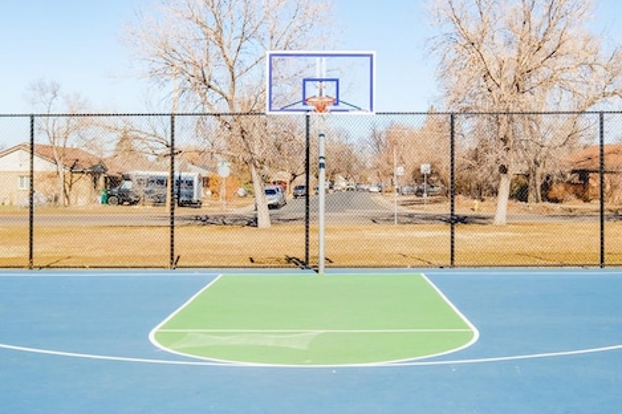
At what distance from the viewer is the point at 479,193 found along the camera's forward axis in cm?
5029

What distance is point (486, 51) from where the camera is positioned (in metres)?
28.7

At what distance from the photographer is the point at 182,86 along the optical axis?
26.7 metres

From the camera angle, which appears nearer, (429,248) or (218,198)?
(429,248)

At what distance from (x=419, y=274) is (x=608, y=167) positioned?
4371 cm

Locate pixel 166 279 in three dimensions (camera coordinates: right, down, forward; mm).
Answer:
(-2757, 1377, 13645)

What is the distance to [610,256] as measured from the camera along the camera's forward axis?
56.2ft

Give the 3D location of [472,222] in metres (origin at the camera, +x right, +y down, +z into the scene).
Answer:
(7.49, 0.71, 32.63)

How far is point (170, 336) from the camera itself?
28.3 ft

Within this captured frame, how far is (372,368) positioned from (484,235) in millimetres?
18656

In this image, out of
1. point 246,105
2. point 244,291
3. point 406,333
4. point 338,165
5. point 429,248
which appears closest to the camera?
point 406,333

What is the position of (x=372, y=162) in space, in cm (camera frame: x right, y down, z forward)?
(309, -225, 3572)

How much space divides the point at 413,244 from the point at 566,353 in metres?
13.6

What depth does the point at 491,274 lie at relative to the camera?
46.4 ft

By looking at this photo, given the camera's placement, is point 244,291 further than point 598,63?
No

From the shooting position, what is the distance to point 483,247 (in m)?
20.3

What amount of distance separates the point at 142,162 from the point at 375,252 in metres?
14.4

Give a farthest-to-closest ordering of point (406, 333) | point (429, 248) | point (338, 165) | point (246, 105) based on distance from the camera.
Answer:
1. point (338, 165)
2. point (246, 105)
3. point (429, 248)
4. point (406, 333)

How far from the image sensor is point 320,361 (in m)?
7.42

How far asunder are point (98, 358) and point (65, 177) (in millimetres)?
47095

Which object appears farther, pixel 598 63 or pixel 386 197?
pixel 386 197

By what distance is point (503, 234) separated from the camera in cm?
2546

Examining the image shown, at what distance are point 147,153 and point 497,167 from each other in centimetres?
1428
